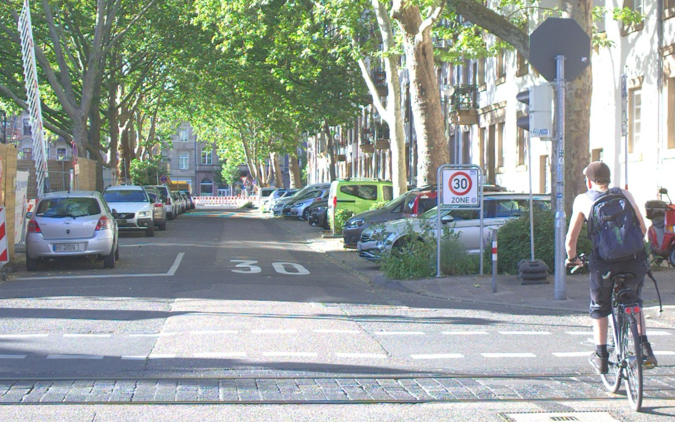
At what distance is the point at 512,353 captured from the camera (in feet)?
46.6

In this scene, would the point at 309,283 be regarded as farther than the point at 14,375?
Yes

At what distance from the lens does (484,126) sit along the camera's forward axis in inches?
2280

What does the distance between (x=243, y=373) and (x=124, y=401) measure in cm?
203

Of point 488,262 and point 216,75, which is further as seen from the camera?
point 216,75

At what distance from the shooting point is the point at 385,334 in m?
16.0

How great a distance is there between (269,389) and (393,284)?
12.5 metres

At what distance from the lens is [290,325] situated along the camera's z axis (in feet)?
54.6

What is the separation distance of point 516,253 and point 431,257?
140 cm

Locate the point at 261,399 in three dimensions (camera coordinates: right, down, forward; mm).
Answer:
(-582, 1434, 11000)

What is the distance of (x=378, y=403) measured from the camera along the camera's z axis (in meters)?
10.8

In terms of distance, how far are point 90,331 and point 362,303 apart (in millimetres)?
4960

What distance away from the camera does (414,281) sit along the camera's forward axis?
2310 cm

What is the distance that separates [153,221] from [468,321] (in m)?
27.0

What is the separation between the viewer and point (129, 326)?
54.3ft

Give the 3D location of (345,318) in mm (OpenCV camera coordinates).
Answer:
(96, 1316, 17653)

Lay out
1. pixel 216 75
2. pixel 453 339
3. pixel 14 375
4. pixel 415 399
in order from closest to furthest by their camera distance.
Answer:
pixel 415 399 < pixel 14 375 < pixel 453 339 < pixel 216 75

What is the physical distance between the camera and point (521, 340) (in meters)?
15.5

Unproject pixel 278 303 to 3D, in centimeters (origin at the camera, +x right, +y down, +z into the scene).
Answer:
(-81, 126, 1981)

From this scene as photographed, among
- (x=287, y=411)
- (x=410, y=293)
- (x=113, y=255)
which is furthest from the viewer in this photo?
(x=113, y=255)

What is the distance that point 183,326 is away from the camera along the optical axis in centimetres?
1656

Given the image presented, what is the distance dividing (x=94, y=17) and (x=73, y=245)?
140ft
